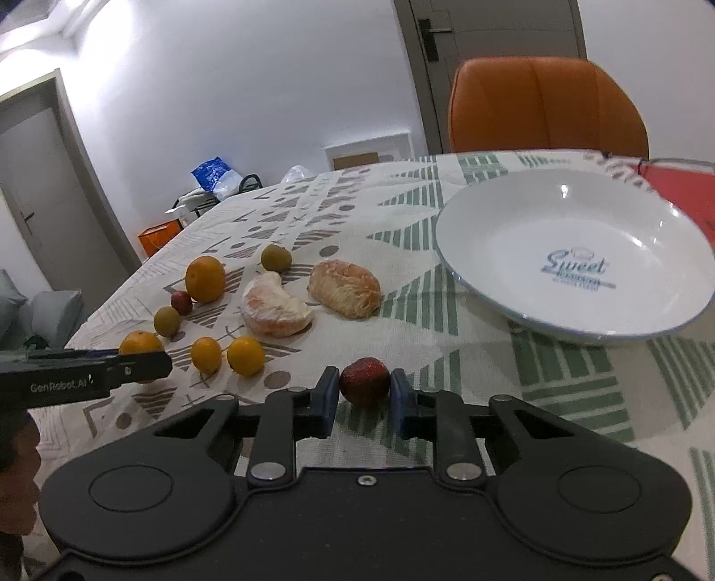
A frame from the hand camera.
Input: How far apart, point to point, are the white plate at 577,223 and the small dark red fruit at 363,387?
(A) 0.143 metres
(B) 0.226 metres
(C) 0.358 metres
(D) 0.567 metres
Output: (B)
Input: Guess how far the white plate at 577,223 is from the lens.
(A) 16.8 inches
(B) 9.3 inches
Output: (B)
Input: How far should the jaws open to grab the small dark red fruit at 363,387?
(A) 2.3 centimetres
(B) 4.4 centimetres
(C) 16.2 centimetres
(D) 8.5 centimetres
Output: (A)
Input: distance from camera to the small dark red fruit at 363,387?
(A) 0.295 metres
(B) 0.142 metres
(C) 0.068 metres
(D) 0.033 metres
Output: (B)
